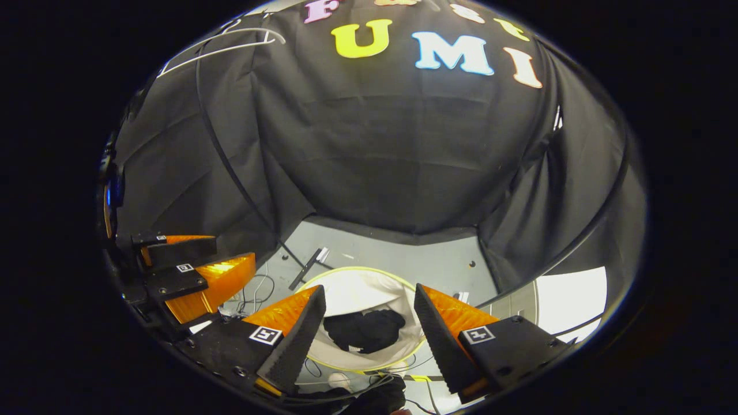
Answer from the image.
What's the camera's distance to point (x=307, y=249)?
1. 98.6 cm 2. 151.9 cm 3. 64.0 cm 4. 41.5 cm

1.

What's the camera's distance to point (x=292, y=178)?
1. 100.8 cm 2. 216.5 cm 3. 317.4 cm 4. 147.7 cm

1.

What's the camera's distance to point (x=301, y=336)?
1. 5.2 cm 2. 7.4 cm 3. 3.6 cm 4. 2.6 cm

2.

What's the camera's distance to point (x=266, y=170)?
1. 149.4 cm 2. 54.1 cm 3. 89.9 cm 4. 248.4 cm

3.

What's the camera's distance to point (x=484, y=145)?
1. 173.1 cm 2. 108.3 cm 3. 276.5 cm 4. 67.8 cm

4.

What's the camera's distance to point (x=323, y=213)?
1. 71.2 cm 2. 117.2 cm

2.

